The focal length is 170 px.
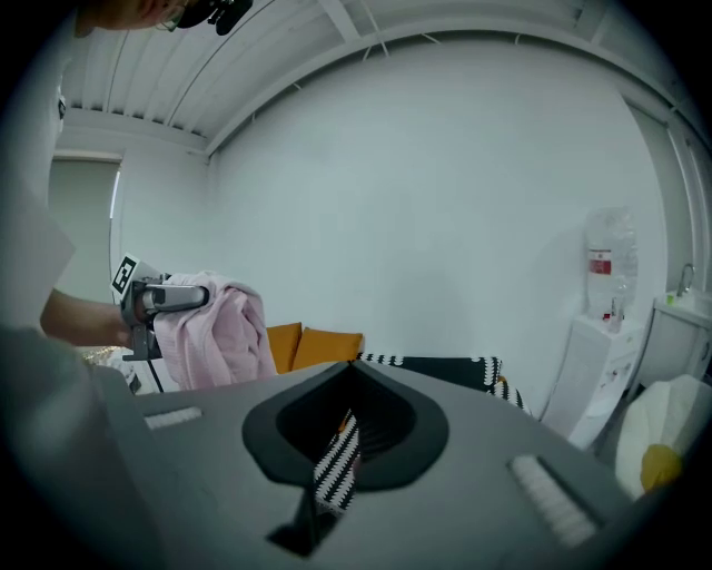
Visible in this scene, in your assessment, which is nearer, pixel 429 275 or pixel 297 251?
pixel 429 275

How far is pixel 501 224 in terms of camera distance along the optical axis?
0.686m

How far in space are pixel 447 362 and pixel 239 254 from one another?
191.6 cm

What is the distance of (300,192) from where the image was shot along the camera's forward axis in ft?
3.710

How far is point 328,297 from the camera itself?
44.33 inches

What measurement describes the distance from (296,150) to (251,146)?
0.719 m

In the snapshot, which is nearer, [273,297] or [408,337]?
[408,337]

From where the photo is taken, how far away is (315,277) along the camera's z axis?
3.776 ft

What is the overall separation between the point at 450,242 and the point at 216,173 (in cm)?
267.5

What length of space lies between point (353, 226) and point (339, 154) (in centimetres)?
54.0

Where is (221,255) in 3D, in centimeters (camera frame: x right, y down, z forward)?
(-146.5, -30.0, 160.0)

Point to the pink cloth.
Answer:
[223, 333]

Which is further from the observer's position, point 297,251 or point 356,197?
point 297,251

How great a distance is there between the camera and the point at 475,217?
74.0cm

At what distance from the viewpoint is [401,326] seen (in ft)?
3.157

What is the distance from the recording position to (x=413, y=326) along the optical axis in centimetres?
93.5

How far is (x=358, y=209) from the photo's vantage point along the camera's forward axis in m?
0.988

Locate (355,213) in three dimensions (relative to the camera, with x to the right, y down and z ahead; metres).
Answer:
(0.018, -0.429, 0.998)
